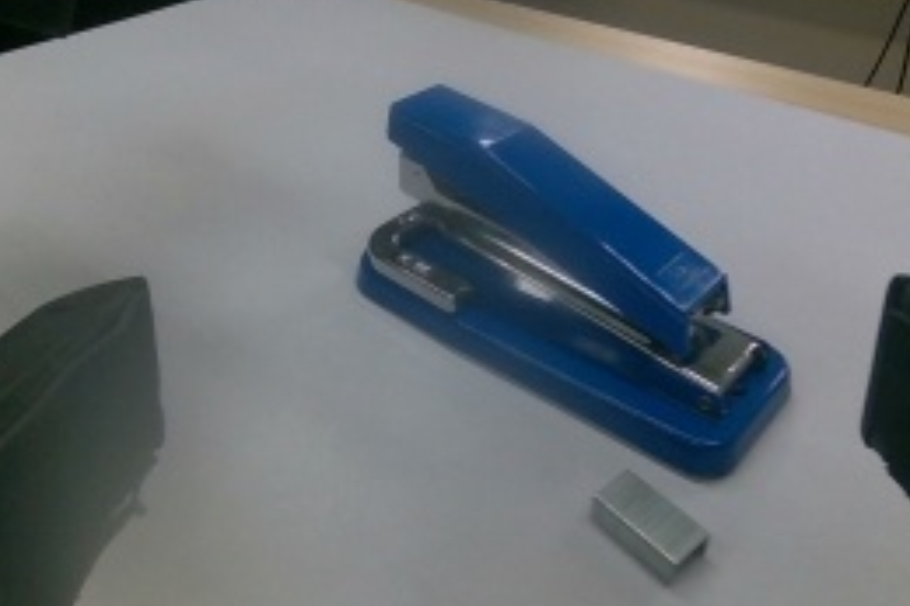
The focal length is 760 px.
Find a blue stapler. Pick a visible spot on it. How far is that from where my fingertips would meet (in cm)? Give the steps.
Where the fingertips would meet: at (503, 299), depth ≈ 11.2 cm
Blue stapler: at (523, 264), depth ≈ 22.3 cm
Ahead = object depth - fingertip depth = 22.3 - 11.2 = 11.1 cm
Right of the fingertips ≈ 1.5 cm
Down from the fingertips ≈ -0.4 cm
Straight-line distance = sqrt(ahead^2 + right^2 + down^2) = sqrt(11.1^2 + 1.5^2 + (-0.4)^2) = 11.2 cm
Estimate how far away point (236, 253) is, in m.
0.277
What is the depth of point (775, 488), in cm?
18.5
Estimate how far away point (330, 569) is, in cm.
17.1
